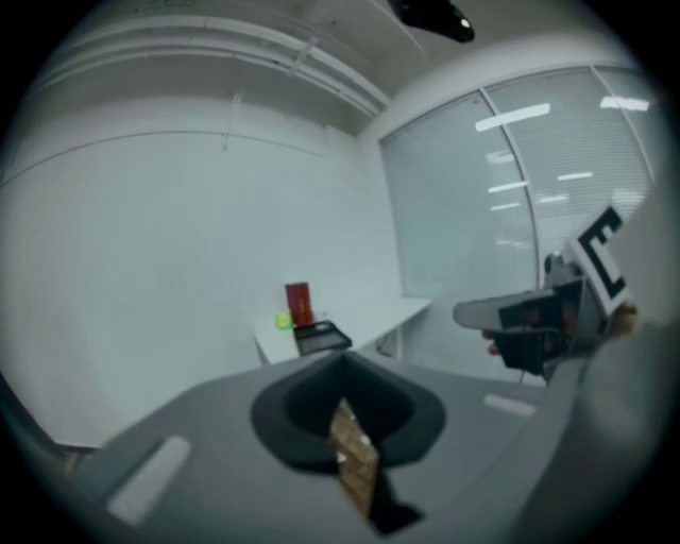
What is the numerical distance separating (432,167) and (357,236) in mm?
891

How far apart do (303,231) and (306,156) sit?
0.679m

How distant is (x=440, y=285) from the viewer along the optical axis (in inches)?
45.26

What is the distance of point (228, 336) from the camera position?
805 millimetres

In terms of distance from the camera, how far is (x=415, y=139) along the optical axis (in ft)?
3.620

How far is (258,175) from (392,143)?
1.266 meters

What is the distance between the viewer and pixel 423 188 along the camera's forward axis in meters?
1.153

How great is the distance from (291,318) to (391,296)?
936mm

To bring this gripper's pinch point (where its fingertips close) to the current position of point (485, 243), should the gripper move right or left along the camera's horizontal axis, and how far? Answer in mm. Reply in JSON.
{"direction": "right", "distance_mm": 974}

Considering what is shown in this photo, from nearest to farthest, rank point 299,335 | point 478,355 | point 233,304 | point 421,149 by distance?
point 299,335
point 233,304
point 478,355
point 421,149

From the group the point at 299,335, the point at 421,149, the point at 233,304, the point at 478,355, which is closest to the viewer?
the point at 299,335

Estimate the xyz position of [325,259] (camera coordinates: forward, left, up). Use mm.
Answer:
(1266, 124, 97)

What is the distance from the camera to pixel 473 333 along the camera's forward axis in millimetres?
961

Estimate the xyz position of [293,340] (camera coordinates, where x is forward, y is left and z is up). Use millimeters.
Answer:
(748, 237, -343)

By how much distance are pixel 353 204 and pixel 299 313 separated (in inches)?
44.18

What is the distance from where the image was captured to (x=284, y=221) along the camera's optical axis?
1.059 metres

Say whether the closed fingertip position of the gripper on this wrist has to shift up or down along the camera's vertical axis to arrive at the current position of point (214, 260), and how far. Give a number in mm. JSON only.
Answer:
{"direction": "up", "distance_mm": 117}

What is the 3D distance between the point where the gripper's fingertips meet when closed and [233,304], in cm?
98.5

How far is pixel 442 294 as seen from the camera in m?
1.143

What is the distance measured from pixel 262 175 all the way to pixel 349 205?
78.8 centimetres

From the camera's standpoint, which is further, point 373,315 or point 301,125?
point 301,125

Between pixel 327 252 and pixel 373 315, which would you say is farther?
pixel 327 252

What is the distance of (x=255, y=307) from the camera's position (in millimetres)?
921

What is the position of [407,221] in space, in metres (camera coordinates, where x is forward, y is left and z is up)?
(1.310, -0.579, 0.442)

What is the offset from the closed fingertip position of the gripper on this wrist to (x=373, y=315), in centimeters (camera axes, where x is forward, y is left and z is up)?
(90.9, -20.3, -22.9)

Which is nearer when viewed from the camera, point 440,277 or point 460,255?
point 460,255

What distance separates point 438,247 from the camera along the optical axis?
1137 millimetres
